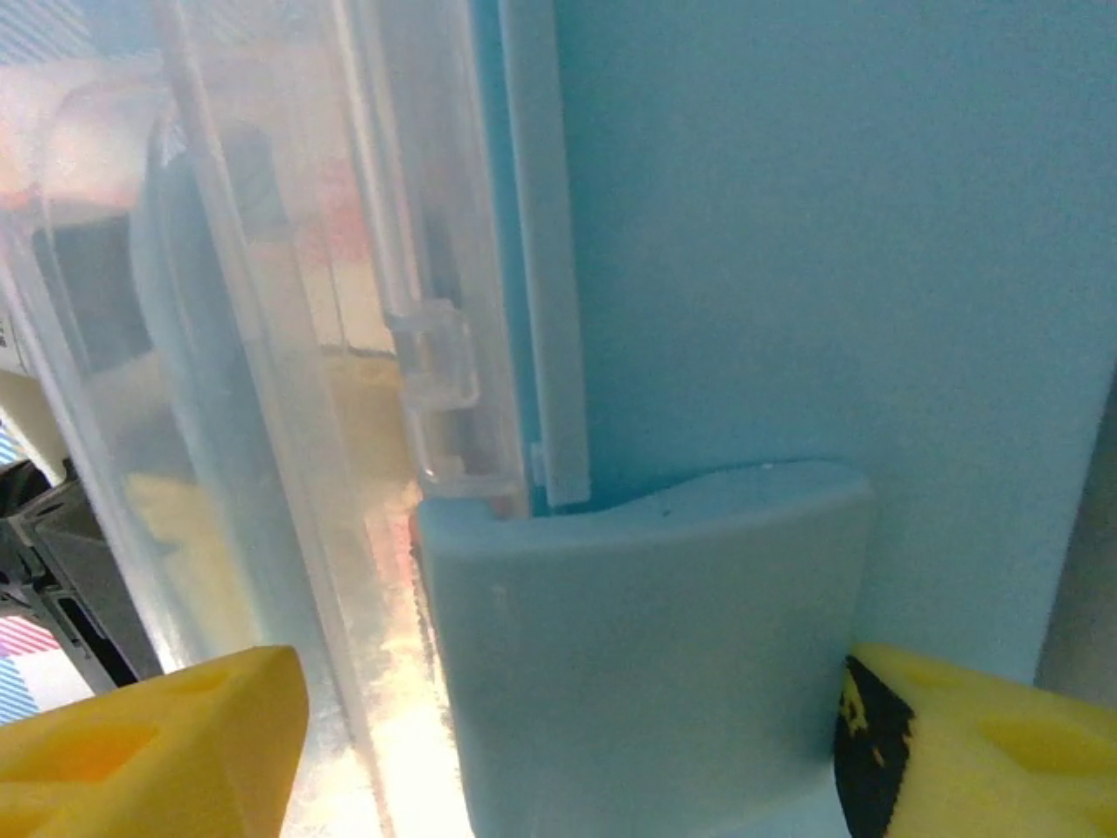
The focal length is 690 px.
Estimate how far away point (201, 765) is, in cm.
6.8
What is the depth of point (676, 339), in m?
0.071
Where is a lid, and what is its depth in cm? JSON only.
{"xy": [299, 351], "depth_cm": 8.7}
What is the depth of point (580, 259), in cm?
6.7
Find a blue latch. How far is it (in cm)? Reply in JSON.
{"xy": [646, 646], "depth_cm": 7.7}
